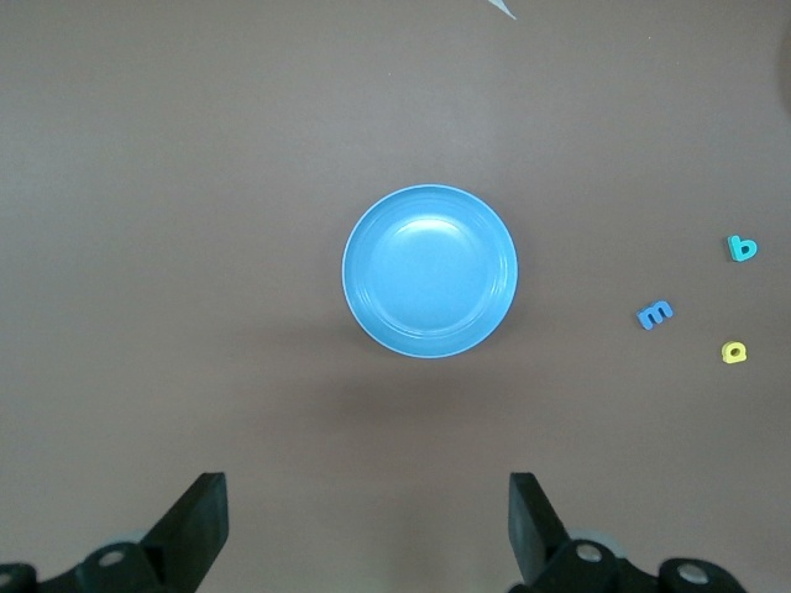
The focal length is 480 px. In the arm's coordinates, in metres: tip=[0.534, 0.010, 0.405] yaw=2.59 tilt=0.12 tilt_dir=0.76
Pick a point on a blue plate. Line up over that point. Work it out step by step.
Blue plate: pixel (429, 256)
Spot straight below the gripper: (401, 284)
Error right in the picture ≈ 0.032 m
Error up in the picture ≈ 0.032 m
Picture right, in the arm's axes = (cos(yaw), sin(yaw)) = (cos(2.59), sin(2.59)) = (-0.852, 0.524)
Picture up, in the arm's axes = (-sin(yaw), cos(yaw)) = (-0.524, -0.852)
Move = error right * picture right + error up * picture up = 0.032 * (-0.852, 0.524) + 0.032 * (-0.524, -0.852) = (-0.044, -0.010) m
Target = tip + move = (0.534, 0.010) + (-0.044, -0.010) = (0.490, 0.000) m
Distance to move = sqrt((-0.044)^2 + (-0.010)^2) = 0.045 m
Lined up to begin with (within 0.02 m)? 0.045 >= 0.02, so no
